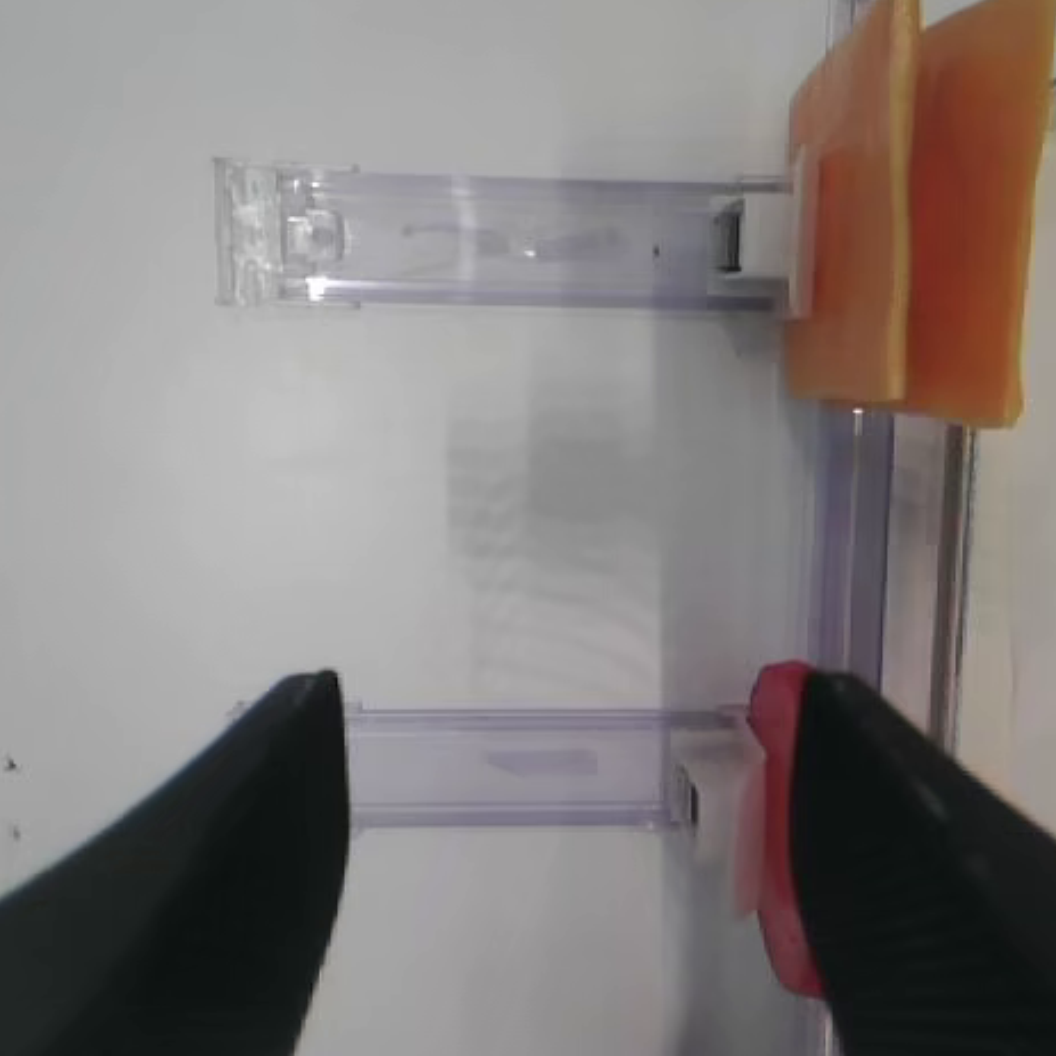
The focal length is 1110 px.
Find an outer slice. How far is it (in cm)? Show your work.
Location: (851, 103)
Edge pixels: (842, 397), (856, 28)
Size in pixels = sqrt((856 - 842)**2 + (397 - 28)**2) = 369 px
Real size ~ 7.9 cm
Depth = focal length * real size / size in pixels = 1110 * 7.9 / 369 = 23.8 cm
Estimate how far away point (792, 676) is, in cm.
27.6
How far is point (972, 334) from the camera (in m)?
0.237
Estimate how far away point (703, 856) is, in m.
0.289
